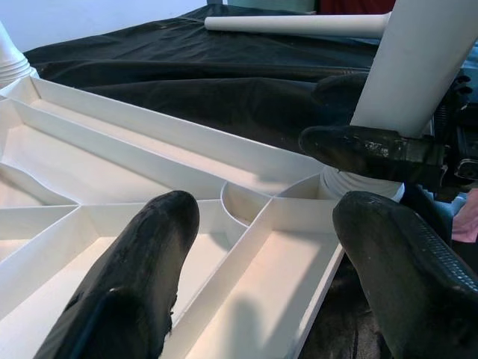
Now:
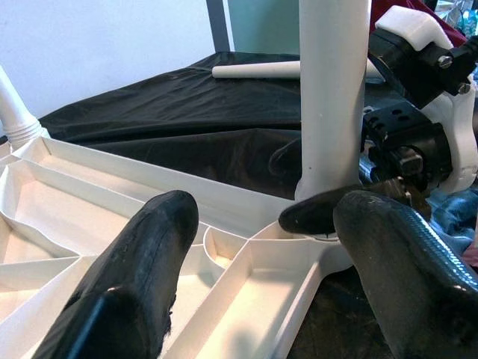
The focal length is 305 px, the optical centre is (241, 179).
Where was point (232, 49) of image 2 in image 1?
[225, 3]
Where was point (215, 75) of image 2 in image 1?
[208, 26]
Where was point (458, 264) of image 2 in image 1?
on the gripper
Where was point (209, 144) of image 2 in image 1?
[203, 94]
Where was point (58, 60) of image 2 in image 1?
out of view
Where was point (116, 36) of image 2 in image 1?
out of view
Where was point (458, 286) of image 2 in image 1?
on the gripper
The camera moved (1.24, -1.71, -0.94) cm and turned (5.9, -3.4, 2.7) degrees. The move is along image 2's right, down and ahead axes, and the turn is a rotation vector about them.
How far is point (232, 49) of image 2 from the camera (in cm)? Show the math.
Match in image 1: (225, 3)
Lens distortion: small
Corrected for the turn = (225, 3) rotated by (-5.9, 3.4, -2.7) degrees = (236, 43)
Parallax in y = 43 - 49 = -6 px, too small to triangulate
Depth: about 102.1 cm
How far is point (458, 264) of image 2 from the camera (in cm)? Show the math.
Match in image 1: it moves with the camera, so can't triangulate
Depth: about 6.0 cm
